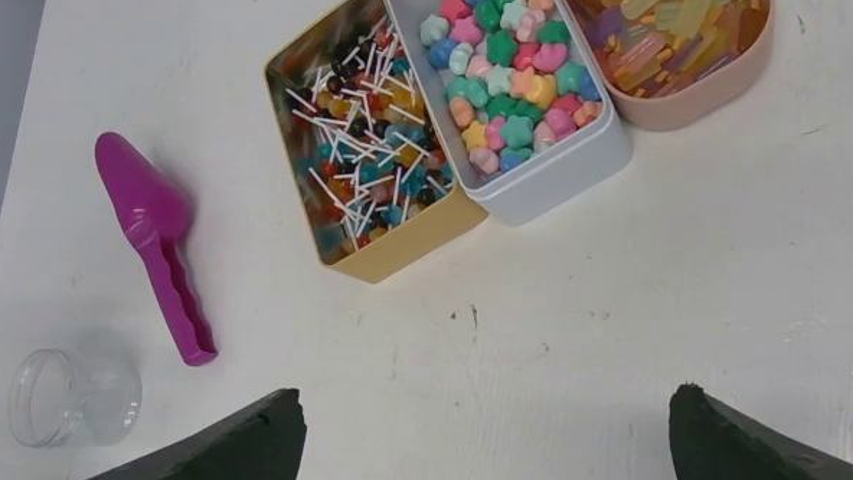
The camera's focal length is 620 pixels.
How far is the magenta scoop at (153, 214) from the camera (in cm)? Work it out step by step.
Actual span ≈ 20.7 cm
Opposite edges: (116, 134), (214, 344)
Span in the image = √((214 - 116)² + (344 - 134)²) = 232 px
Depth = focal length · actual span / span in the image = 620 · 20.7 / 232 = 55.3 cm
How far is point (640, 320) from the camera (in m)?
0.38
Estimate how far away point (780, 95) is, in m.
0.36
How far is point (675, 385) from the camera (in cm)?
36.0
